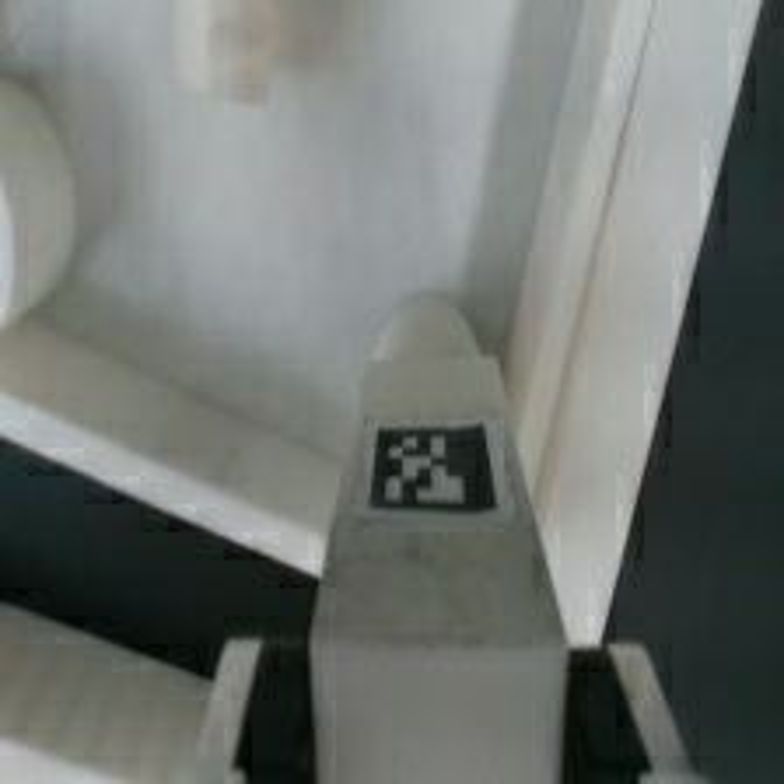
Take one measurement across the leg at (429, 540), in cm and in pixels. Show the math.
Real size ≈ 2.8 cm
Edges: (330, 540), (537, 540)
Size in the image = 537 - 330 = 207 px
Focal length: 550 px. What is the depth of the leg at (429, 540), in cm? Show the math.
Depth = focal length × real size / size in the image = 550 × 2.8 / 207 = 7.4 cm
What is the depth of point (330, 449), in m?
0.159
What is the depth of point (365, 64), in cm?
13.8
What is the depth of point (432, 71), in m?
0.138
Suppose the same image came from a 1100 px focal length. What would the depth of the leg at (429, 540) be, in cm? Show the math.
Depth = focal length × real size / size in the image = 1100 × 2.8 / 207 = 14.9 cm
